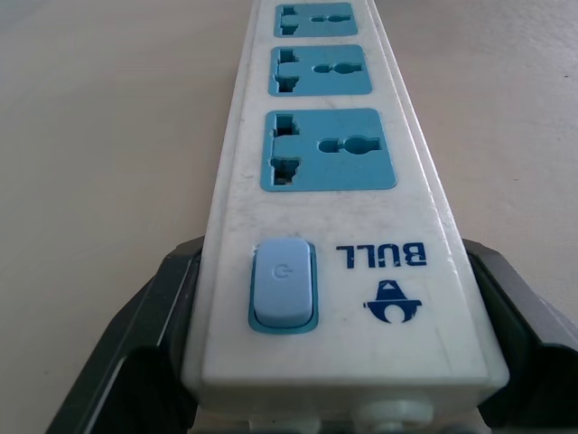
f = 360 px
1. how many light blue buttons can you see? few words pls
One button
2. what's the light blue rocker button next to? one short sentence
It is next to the dark blue BULL lettering and logo.
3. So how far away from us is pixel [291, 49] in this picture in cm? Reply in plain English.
It's roughly 12.4 centimetres from the lens.
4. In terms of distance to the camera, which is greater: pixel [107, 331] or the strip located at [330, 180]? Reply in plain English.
Looks like the strip located at [330, 180].
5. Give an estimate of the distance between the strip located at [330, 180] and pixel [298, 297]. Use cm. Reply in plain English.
The distance is about 3.2 centimetres.
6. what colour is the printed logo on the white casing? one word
Blue
